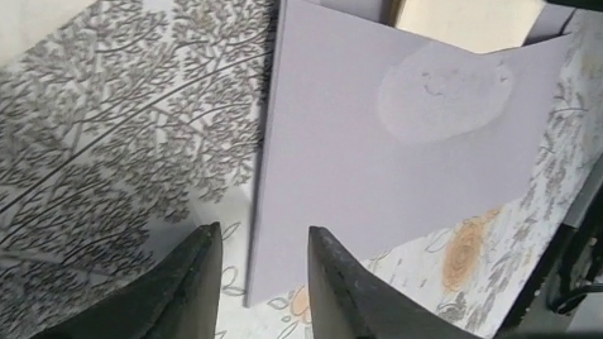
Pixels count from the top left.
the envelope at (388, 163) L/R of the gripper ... Right
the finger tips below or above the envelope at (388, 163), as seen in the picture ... Below
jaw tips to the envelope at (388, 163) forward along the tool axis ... 0.053 metres
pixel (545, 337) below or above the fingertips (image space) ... Below
